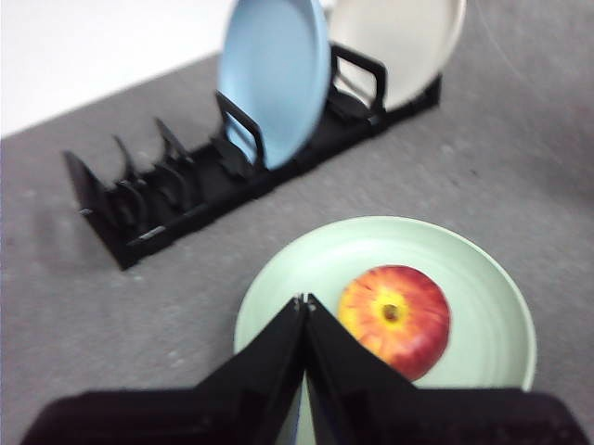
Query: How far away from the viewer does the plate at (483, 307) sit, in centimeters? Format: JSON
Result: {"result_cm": 30.1}
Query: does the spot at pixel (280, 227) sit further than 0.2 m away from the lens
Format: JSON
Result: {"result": true}
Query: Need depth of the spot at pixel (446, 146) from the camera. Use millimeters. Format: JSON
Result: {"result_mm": 454}
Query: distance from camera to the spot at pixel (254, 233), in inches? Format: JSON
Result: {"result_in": 16.3}
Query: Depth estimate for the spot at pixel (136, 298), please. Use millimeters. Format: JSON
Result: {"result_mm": 380}
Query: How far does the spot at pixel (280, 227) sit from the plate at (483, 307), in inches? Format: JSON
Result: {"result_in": 7.7}
